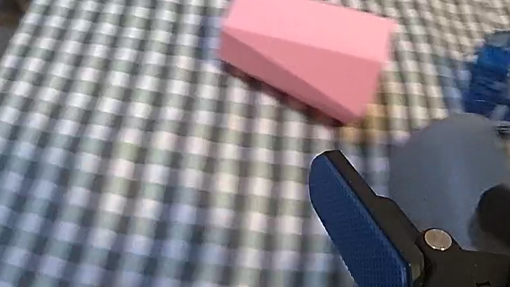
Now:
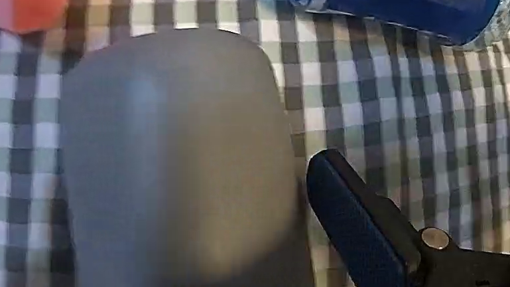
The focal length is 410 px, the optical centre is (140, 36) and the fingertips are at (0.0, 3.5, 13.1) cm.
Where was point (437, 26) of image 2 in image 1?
out of view
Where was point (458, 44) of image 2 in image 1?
out of view
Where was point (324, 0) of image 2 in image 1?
[504, 114]
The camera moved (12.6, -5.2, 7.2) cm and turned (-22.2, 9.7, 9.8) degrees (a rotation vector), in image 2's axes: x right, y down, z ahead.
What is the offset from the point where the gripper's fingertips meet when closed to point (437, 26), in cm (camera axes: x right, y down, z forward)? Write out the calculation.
Match in image 1: out of view, so can't triangulate
Estimated depth ≈ 13.9 cm
Right of the camera ≈ 12.5 cm
Down from the camera ≈ -0.4 cm
From the fingertips = (right, down, depth) − fingertips = (12.5, -0.4, 13.9) − (0.0, 3.5, 13.1) = (12.5, -3.9, 0.8) cm
Between the fingers? no
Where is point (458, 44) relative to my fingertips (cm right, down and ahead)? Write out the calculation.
Match in image 1: out of view, so can't triangulate
Estimated depth ≈ 14.6 cm
Right of the camera ≈ 14.6 cm
Down from the camera ≈ 0.3 cm
From the fingertips = (right, down, depth) − fingertips = (14.6, 0.3, 14.6) − (0.0, 3.5, 13.1) = (14.6, -3.2, 1.5) cm
Between the fingers? no
